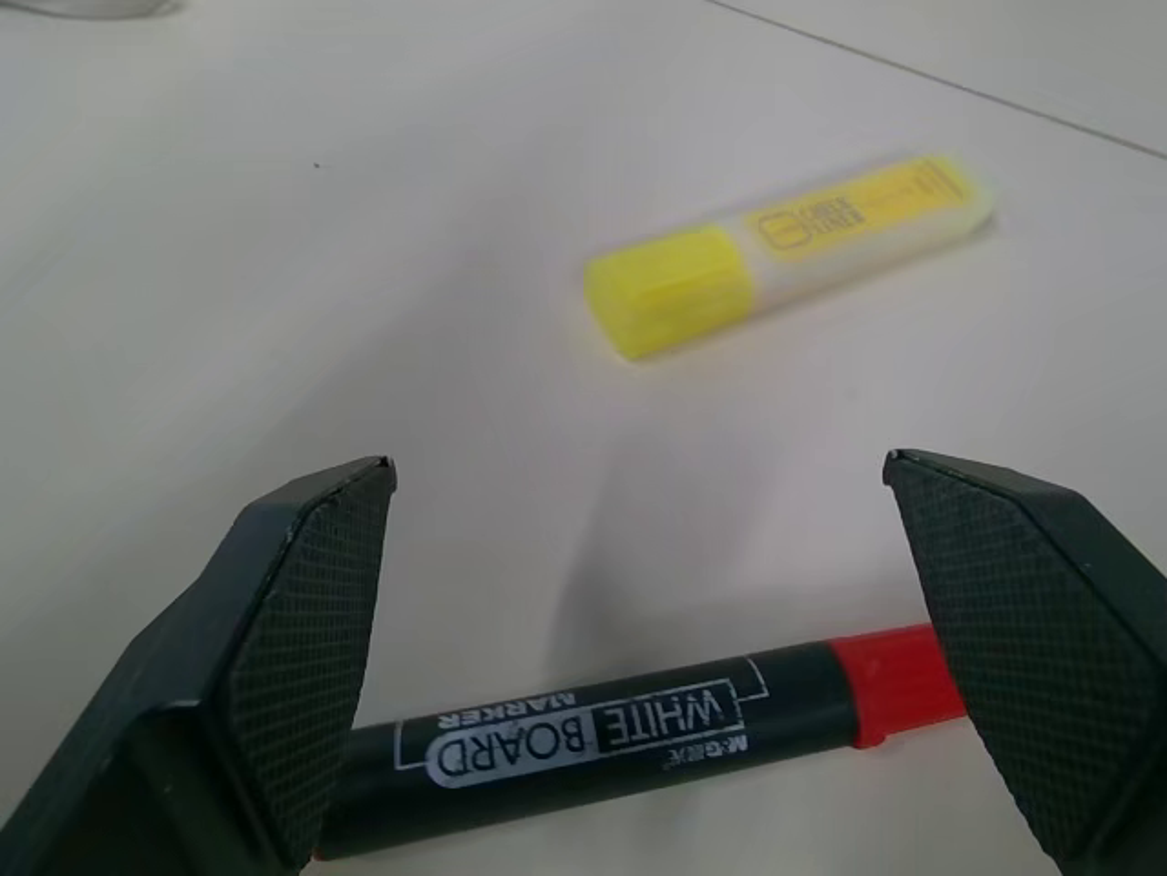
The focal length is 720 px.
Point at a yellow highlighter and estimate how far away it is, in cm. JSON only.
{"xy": [670, 291], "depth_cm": 16.7}
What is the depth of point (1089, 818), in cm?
6.2
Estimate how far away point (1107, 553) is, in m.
0.066
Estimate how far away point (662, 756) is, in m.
0.117
